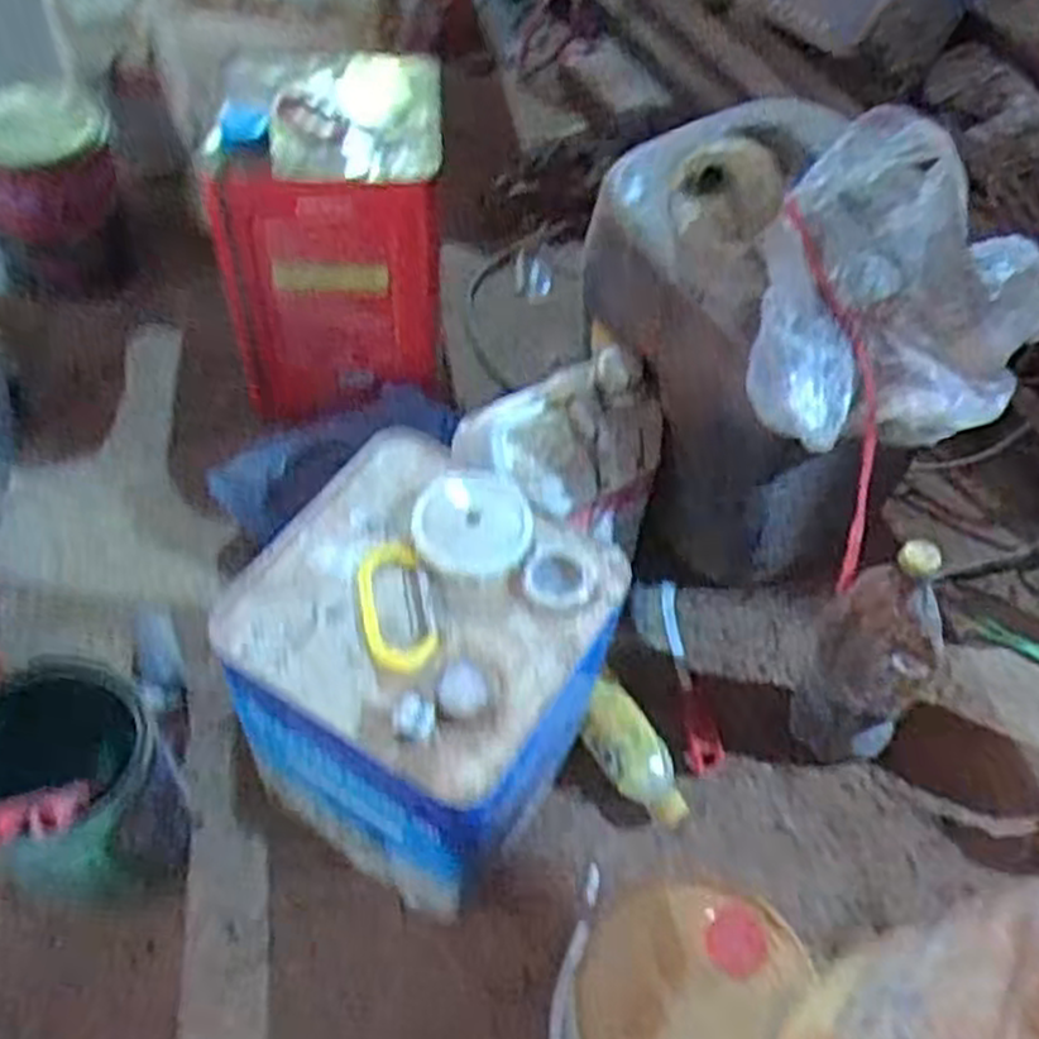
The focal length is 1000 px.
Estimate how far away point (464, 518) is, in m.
0.730
